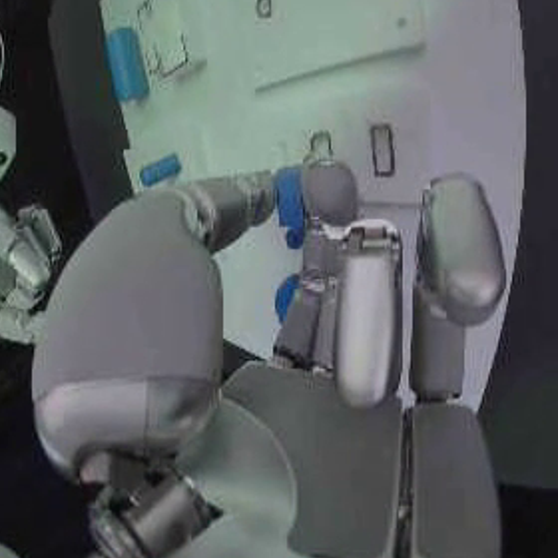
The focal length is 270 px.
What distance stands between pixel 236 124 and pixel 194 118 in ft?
0.15

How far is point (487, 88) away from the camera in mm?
95

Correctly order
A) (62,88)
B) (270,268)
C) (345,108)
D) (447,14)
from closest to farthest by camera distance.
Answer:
(447,14) < (345,108) < (270,268) < (62,88)

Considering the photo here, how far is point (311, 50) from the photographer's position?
124 millimetres

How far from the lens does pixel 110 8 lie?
195mm

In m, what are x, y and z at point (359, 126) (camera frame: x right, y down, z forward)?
(0.046, -0.065, 0.134)

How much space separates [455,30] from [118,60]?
0.26 m

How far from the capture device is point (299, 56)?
0.13 meters

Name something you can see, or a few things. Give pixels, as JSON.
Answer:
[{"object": "small blue peg", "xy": [293, 206]}]

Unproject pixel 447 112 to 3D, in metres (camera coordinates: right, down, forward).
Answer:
(0.087, -0.062, 0.110)

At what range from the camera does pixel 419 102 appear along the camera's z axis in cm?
11.4

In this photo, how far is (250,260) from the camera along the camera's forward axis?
0.23m

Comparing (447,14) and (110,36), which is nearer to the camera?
(447,14)

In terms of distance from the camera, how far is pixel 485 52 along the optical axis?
0.09 metres

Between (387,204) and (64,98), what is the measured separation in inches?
21.55

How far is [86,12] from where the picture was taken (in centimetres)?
22.7

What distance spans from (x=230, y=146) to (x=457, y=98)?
0.15m

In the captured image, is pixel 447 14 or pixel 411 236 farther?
pixel 411 236
